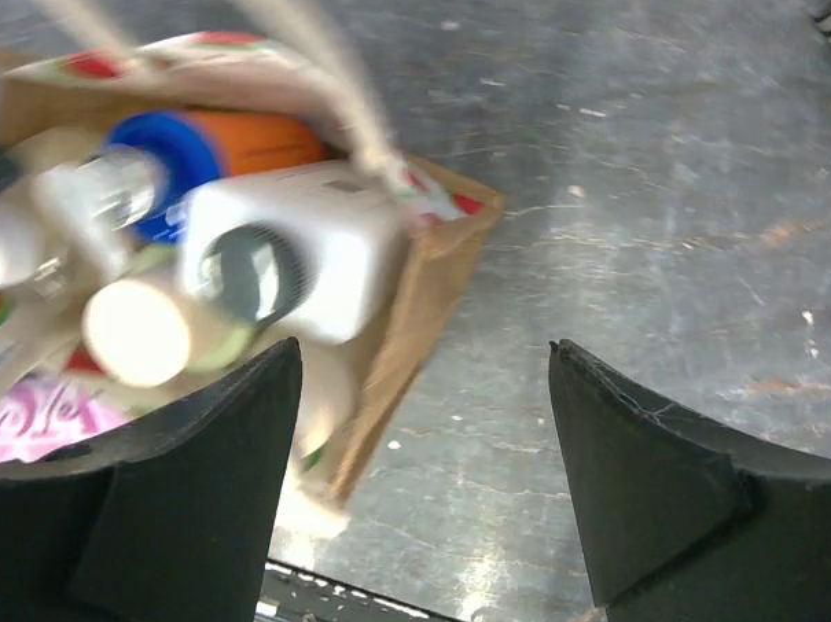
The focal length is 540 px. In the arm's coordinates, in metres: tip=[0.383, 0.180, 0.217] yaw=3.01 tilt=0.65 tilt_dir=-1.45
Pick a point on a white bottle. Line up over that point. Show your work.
White bottle: at (297, 247)
Spot straight below the gripper: (486, 239)
Gap right in the picture: about -0.053 m
Gap up in the picture: about 0.022 m
Picture right, in the arm's axes = (cos(yaw), sin(yaw)) = (cos(3.01), sin(3.01)) = (-0.991, 0.131)
Picture up, in the arm's axes = (-sin(yaw), cos(yaw)) = (-0.131, -0.991)
Move = gap right * picture right + gap up * picture up = -0.053 * (-0.991, 0.131) + 0.022 * (-0.131, -0.991) = (0.050, -0.029) m
New position = tip + move = (0.383, 0.180) + (0.050, -0.029) = (0.433, 0.151) m
Length of the move = sqrt(0.050^2 + (-0.029)^2) = 0.058 m
Lined up to begin with (within 0.02 m)? 0.058 >= 0.02, so no
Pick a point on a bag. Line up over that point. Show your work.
Bag: at (315, 81)
Spot straight below the gripper: (486, 239)
Gap right in the picture: about -0.063 m
Gap up in the picture: about 0.083 m
Picture right, in the arm's axes = (cos(yaw), sin(yaw)) = (cos(3.01), sin(3.01)) = (-0.991, 0.131)
Picture up, in the arm's axes = (-sin(yaw), cos(yaw)) = (-0.131, -0.991)
Move = gap right * picture right + gap up * picture up = -0.063 * (-0.991, 0.131) + 0.083 * (-0.131, -0.991) = (0.052, -0.091) m
New position = tip + move = (0.383, 0.180) + (0.052, -0.091) = (0.435, 0.089) m
Length of the move = sqrt(0.052^2 + (-0.091)^2) = 0.105 m
Lined up to begin with (within 0.02 m)? 0.105 >= 0.02, so no
